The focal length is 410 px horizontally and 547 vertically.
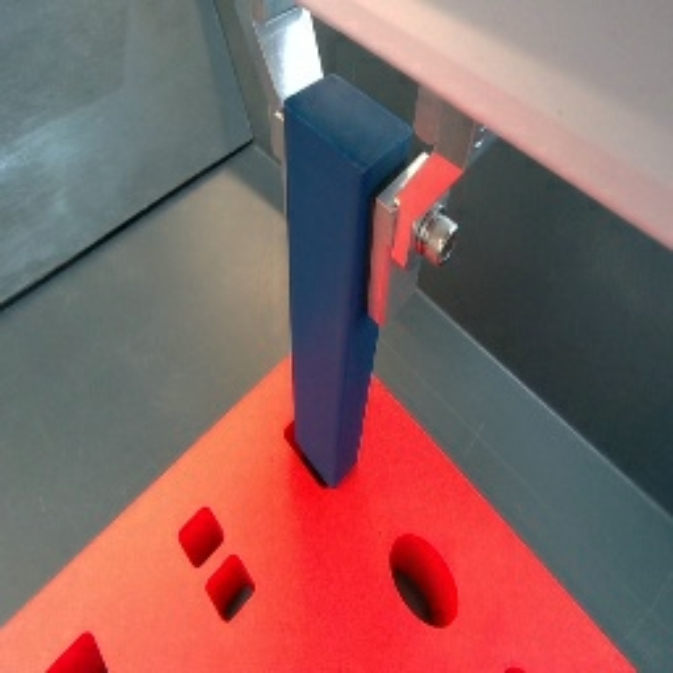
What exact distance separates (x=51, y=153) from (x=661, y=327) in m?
0.459

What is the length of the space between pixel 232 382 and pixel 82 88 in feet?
0.797

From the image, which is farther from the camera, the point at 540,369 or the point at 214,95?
the point at 214,95

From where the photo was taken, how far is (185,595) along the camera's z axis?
0.634ft

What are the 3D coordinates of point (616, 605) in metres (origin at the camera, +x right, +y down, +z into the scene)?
(0.173, 0.122, 0.245)

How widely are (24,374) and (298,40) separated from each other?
29.3 centimetres

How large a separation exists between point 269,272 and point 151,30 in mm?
214

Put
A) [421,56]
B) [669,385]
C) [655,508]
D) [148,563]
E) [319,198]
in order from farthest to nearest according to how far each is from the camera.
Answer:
[655,508], [669,385], [148,563], [319,198], [421,56]

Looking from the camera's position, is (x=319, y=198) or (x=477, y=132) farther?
(x=319, y=198)

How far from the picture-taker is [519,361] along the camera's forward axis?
31.1 centimetres

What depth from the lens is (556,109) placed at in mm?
65

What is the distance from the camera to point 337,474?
210mm

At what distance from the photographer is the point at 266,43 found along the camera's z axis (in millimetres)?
117

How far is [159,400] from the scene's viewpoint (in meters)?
0.296

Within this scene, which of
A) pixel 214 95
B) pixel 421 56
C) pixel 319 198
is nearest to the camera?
pixel 421 56

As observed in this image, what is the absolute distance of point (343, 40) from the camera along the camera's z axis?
0.332 meters

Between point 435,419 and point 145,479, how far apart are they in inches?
7.94

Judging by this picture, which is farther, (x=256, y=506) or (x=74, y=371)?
(x=74, y=371)

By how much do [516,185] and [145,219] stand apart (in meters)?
0.316

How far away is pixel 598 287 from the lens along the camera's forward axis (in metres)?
0.261

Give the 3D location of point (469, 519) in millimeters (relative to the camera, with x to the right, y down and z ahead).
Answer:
(74, 72, 215)

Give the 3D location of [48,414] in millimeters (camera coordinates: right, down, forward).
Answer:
(-199, 41, 288)

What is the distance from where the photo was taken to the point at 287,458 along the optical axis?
0.227m
